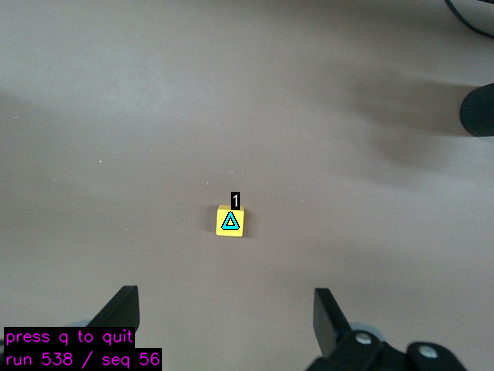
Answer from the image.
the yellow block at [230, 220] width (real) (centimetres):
5.2
